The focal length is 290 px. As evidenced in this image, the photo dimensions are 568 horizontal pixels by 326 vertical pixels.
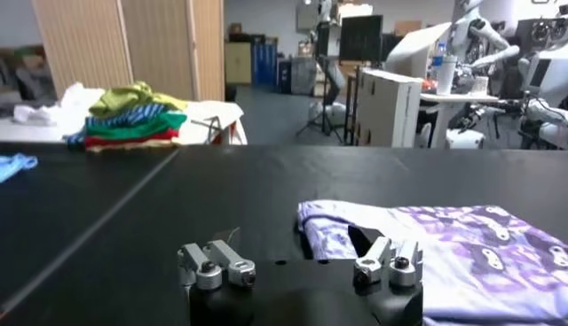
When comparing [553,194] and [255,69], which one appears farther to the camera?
[255,69]

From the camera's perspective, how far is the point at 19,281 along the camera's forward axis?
32.2cm

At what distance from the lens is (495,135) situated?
3.441 meters

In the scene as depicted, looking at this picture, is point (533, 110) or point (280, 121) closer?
point (533, 110)

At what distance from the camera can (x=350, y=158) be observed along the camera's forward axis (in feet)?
2.173

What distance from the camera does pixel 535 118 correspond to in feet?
5.068

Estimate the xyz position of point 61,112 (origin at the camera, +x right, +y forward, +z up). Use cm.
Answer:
(-72.7, 94.3, 16.9)

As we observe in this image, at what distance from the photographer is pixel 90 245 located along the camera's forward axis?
1.241 feet

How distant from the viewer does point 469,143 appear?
9.009ft

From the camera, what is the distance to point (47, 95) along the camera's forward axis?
7.515 feet

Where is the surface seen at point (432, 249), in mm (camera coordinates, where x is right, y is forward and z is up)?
(165, 321, -95)

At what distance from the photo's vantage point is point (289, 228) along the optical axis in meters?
0.416

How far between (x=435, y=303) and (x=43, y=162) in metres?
0.782

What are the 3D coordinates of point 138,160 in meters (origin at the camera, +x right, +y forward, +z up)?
(-0.326, 0.651, 0.007)

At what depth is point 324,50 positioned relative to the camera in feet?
10.115

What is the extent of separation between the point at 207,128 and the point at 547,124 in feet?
6.785

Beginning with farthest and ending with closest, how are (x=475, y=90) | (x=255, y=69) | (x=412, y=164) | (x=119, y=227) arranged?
(x=255, y=69) > (x=475, y=90) > (x=412, y=164) > (x=119, y=227)

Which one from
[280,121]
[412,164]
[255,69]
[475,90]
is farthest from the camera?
[255,69]

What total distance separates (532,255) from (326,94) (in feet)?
12.344

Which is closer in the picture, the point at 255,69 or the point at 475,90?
the point at 475,90

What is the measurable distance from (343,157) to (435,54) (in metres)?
1.218

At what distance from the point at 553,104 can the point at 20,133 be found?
2.563 metres

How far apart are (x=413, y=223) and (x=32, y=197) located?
60.8 cm
